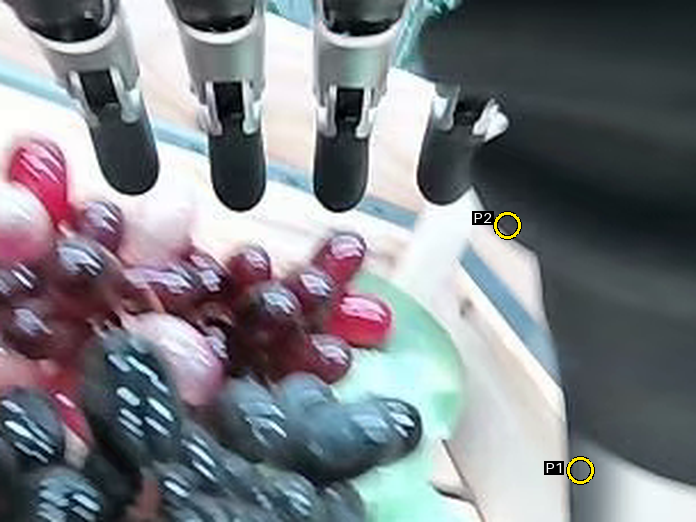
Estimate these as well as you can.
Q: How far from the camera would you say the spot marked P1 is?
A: Close to 3.0 in.
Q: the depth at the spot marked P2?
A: It's 2.8 in away.
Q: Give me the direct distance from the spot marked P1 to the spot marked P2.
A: Approximately 1.1 in.
